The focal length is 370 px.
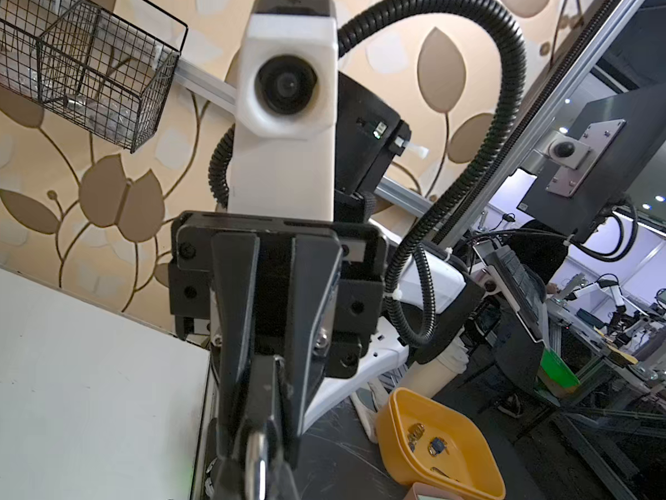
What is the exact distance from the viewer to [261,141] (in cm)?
15.4

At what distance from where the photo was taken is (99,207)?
0.607 m

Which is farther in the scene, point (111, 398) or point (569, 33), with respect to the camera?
point (569, 33)

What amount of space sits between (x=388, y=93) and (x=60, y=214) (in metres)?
0.602

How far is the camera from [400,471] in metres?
0.684

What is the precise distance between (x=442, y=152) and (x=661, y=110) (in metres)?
0.256

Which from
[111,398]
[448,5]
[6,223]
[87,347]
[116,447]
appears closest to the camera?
[448,5]

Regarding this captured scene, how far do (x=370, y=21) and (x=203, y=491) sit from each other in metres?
0.534

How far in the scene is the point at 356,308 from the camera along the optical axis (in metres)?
0.189

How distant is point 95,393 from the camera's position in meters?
0.475

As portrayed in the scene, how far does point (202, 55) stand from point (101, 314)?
44.1 centimetres

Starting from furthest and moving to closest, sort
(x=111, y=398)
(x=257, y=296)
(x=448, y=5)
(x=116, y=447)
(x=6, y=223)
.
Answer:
(x=6, y=223)
(x=111, y=398)
(x=116, y=447)
(x=448, y=5)
(x=257, y=296)

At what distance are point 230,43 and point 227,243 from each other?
0.507m

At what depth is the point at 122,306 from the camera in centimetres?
68.9

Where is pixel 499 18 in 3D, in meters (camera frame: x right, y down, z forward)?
(0.061, -0.083, 0.164)

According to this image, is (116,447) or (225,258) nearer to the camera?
(225,258)

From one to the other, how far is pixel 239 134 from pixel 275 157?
18 mm

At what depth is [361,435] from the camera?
0.754 meters

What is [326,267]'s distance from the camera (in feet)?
0.475

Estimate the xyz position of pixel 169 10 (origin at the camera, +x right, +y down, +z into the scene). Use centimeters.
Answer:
(-23.7, -32.1, 51.3)

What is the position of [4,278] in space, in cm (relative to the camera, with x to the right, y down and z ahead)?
(-55.2, 4.4, 52.4)

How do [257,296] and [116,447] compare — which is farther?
[116,447]

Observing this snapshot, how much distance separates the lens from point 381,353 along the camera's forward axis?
0.481 meters
